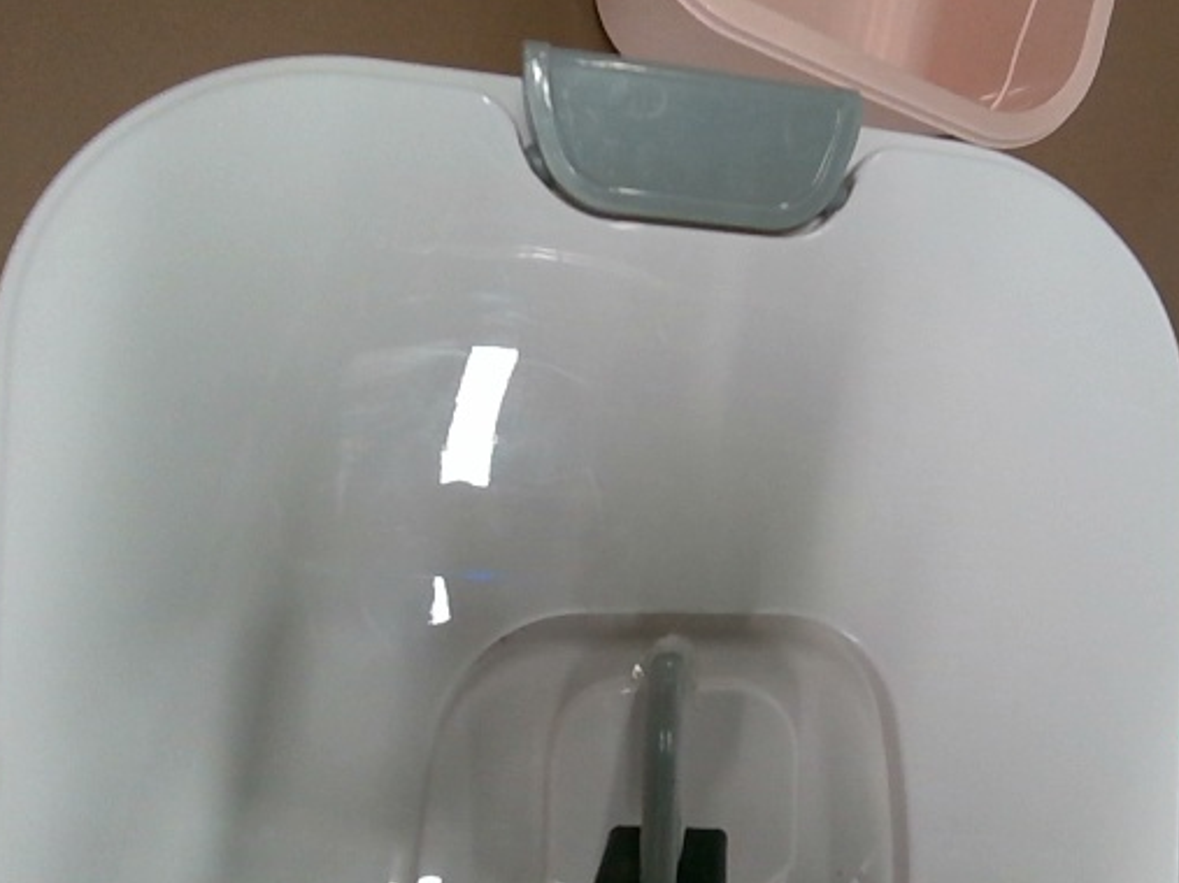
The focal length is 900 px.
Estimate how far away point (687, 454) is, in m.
0.19
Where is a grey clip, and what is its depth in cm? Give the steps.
Position in the image: (649, 142)
Edges: (528, 122), (845, 171)
Apparent size = sqrt((845 - 528)^2 + (171 - 122)^2) = 321 px
Physical size ≈ 5.8 cm
Distance from the camera = focal length * physical size / apparent size = 900 * 5.8 / 321 = 16.3 cm
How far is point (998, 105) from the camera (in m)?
0.45
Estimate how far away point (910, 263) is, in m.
0.18
